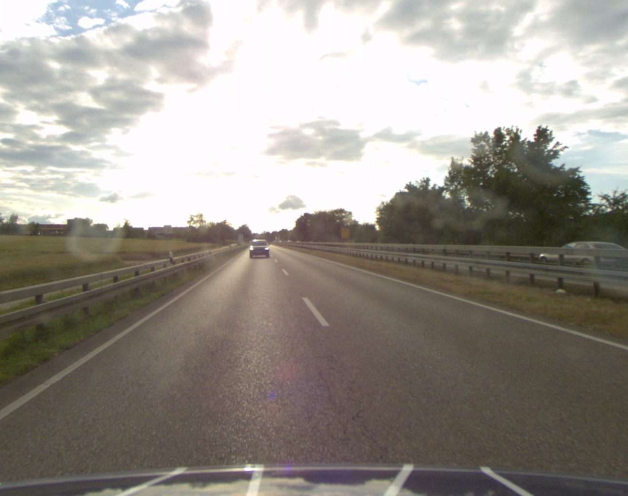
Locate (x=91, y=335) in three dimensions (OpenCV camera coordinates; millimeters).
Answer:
(-4141, 1621, 7694)

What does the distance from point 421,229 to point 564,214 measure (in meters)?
26.2

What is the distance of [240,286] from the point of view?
1558 cm

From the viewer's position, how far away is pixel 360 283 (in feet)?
52.5

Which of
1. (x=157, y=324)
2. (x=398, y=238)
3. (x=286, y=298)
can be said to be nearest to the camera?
(x=157, y=324)

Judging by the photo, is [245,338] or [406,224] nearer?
[245,338]

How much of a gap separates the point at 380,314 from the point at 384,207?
64.5 m

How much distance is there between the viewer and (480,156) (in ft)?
127

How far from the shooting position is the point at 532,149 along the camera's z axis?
114ft

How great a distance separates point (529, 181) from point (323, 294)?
28.1 metres

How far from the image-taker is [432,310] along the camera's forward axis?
33.3 feet

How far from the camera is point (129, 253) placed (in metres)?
49.4

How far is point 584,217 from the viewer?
31.1m

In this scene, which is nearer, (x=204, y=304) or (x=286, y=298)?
(x=204, y=304)

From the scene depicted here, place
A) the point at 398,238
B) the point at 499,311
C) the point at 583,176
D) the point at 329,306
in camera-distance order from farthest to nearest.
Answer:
the point at 398,238 > the point at 583,176 > the point at 329,306 > the point at 499,311

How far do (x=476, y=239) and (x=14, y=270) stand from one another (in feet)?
129

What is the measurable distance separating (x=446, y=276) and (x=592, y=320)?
961cm

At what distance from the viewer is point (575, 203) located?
3503cm

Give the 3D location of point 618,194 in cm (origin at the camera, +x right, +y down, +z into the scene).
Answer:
(1786, -319, 2887)

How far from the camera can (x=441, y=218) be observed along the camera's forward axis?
5471 centimetres

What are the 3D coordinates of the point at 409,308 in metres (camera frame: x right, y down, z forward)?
(2.11, 1.38, 10.50)

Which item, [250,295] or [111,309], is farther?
[250,295]

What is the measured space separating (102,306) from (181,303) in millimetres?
2879
